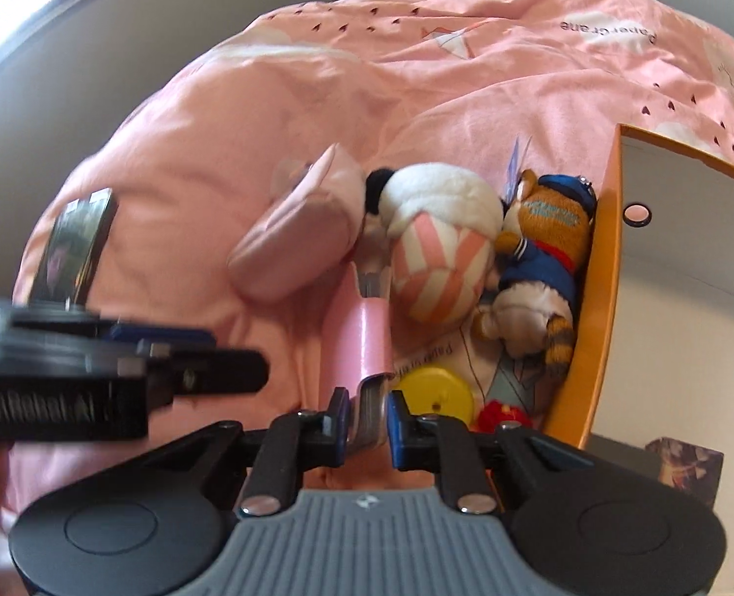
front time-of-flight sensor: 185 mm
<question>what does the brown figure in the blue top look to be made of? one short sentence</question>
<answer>It looks like soft plush fabric.</answer>
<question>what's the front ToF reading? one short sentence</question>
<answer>The front time-of-flight sensor reads 185 mm.</answer>
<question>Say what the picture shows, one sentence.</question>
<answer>A black and grey gripper is over pink printed bedding, with a pink and metallic item between its fingers, soft toys, a yellow disc and a phone-like object around it, and an orange-edged box on the right.</answer>
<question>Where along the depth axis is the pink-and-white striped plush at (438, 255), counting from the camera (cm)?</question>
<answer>~19.6 centimeters</answer>
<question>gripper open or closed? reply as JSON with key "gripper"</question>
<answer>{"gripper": "open"}</answer>
